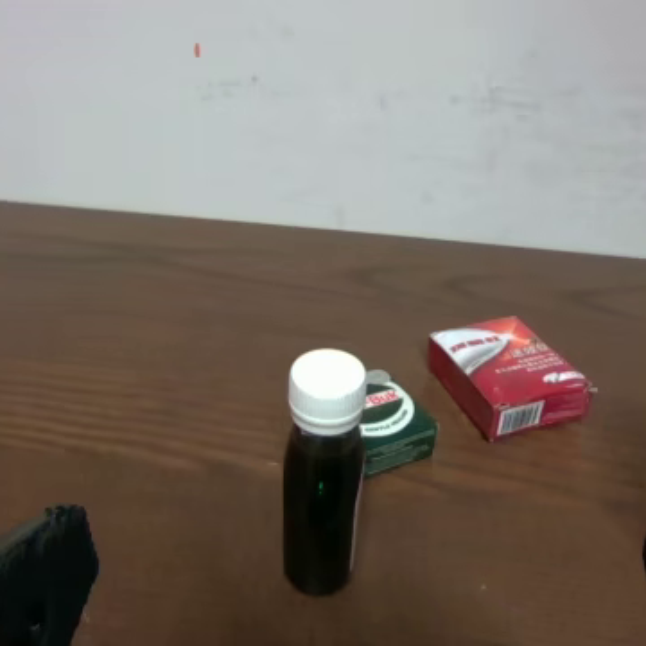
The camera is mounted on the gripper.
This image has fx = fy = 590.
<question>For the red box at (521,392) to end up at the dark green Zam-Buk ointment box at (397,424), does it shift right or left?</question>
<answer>left</answer>
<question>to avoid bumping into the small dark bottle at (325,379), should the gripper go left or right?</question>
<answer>right</answer>
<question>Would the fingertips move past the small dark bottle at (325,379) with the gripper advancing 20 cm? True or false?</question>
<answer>true</answer>
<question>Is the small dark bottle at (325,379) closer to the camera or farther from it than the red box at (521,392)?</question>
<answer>closer</answer>
